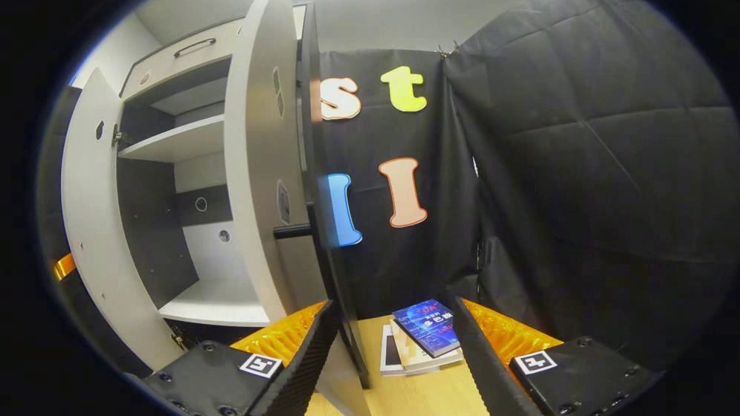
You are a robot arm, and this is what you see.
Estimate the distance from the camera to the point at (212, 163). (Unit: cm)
58.9 centimeters
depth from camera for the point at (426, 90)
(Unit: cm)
99.3 centimeters
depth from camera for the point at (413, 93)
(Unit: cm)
98.3 centimeters
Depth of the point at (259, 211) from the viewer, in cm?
13.5 centimeters
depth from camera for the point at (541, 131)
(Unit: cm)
54.8 centimeters
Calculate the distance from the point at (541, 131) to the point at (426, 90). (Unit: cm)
63.9 centimeters
